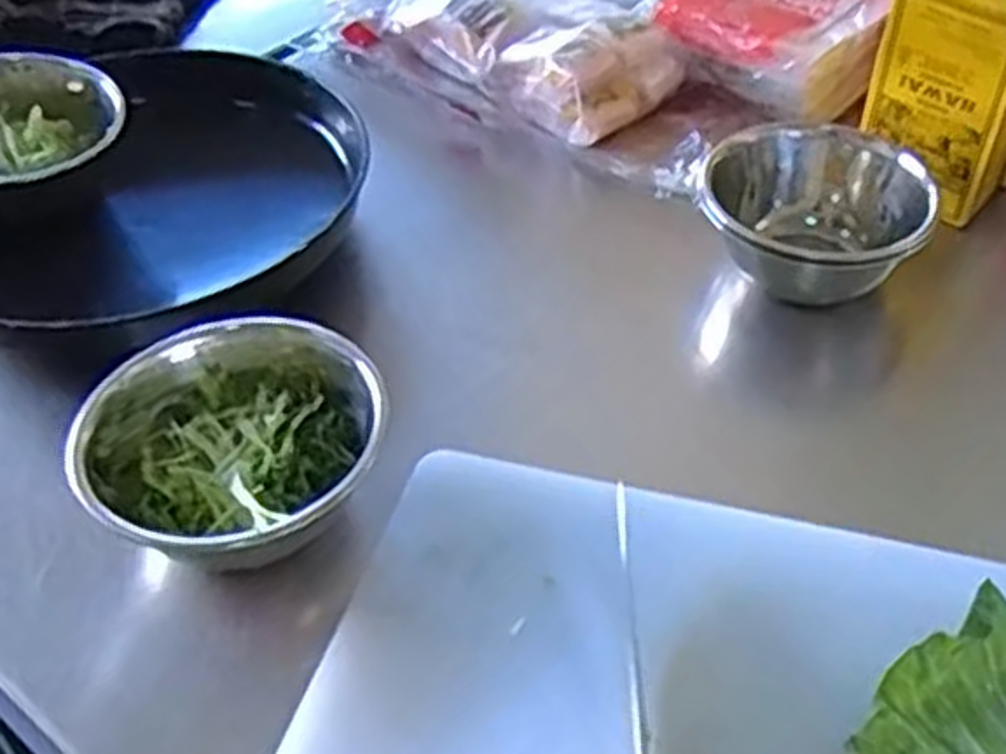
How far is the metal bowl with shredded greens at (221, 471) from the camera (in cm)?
43.8
